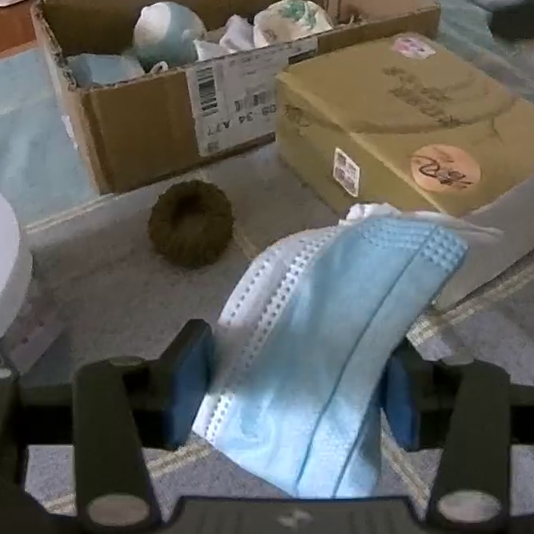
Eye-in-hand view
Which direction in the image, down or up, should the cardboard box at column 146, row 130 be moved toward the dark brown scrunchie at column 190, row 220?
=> down
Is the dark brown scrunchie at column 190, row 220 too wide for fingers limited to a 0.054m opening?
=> No
